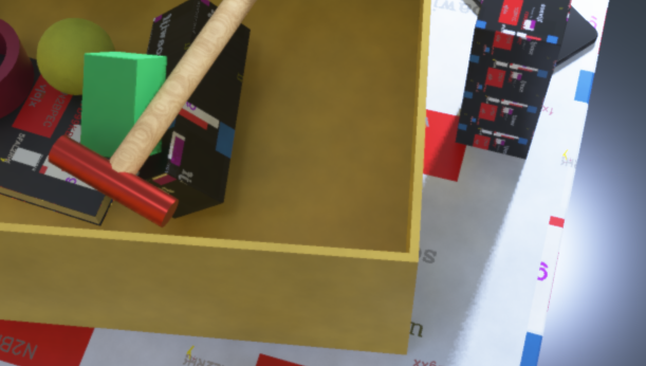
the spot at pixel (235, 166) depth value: 965 millimetres.
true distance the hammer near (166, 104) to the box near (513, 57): 294 millimetres.
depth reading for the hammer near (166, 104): 808 millimetres.
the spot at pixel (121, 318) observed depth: 865 millimetres.
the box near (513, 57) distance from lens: 818 millimetres.
